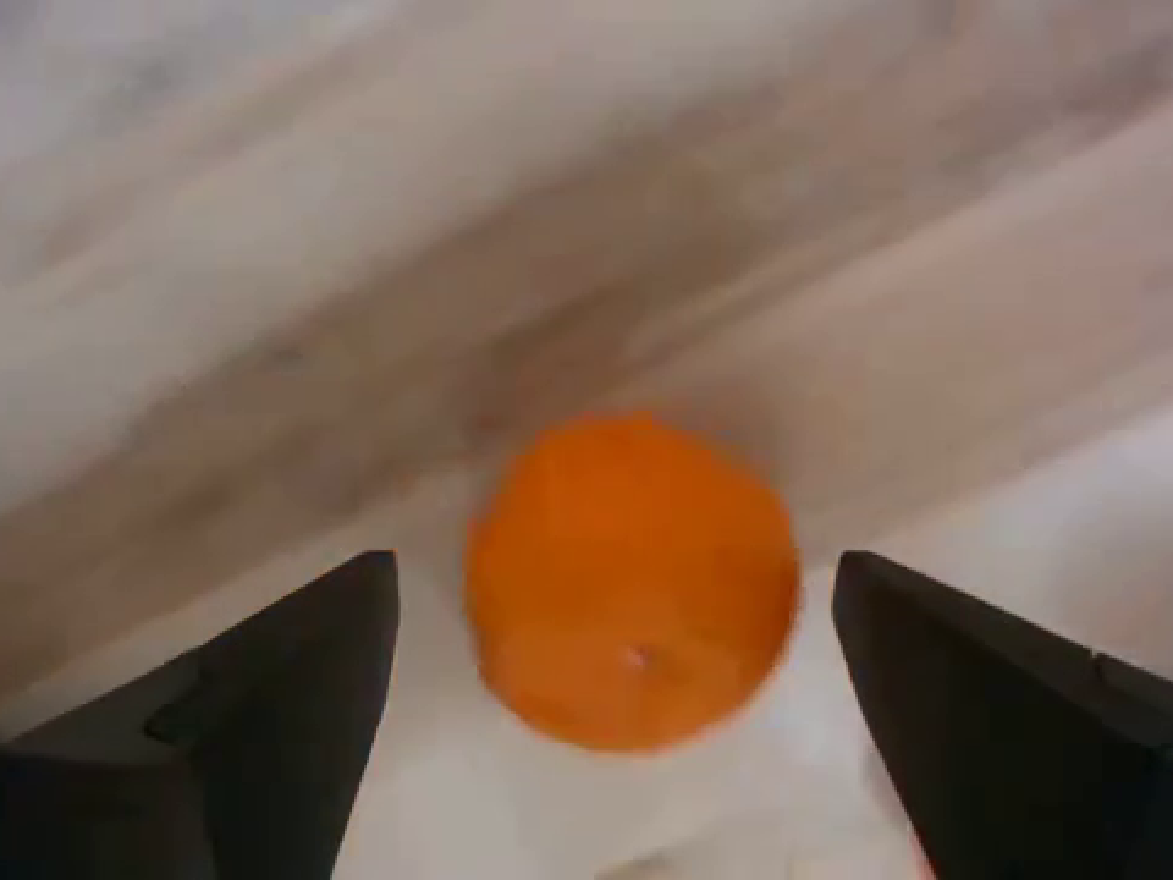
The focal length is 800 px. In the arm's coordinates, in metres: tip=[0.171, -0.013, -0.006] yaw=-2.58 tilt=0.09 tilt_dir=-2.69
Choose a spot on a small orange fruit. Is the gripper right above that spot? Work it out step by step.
Small orange fruit: pixel (626, 583)
Spot straight below the gripper: (633, 586)
Offset right in the picture ~ -0.004 m
Offset up in the picture ~ 0.011 m
Picture right, in the arm's axes = (cos(yaw), sin(yaw)) = (cos(-2.58), sin(-2.58)) = (-0.846, -0.533)
Picture up, in the arm's axes = (-sin(yaw), cos(yaw)) = (0.533, -0.846)
Move = offset right * picture right + offset up * picture up = -0.004 * (-0.846, -0.533) + 0.011 * (0.533, -0.846) = (0.009, -0.007) m
New position = tip + move = (0.171, -0.013) + (0.009, -0.007) = (0.180, -0.020) m
Distance to move = sqrt(0.009**2 + (-0.007)**2) = 0.011 m
Lined up (within 0.02 m)? 0.011 < 0.02, so yes
